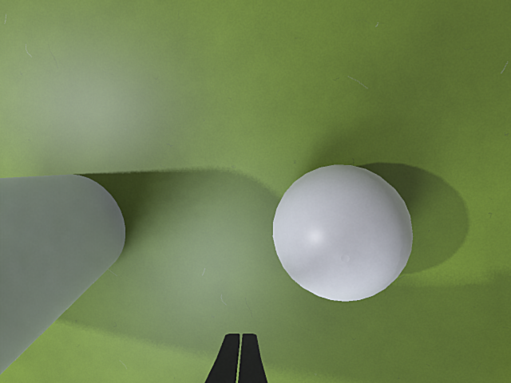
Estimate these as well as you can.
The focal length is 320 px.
the ball near column 342, row 232 side-to-side offset from the fingertips (centimeters) = right 3.5
lateral correction for the point at column 185, row 283 = left
the point at column 456, row 29 horizontal offset from tool tip (centimeters) = right 9.2
side offset from the gripper to the point at column 484, row 381 (centimeters) = right 12.6
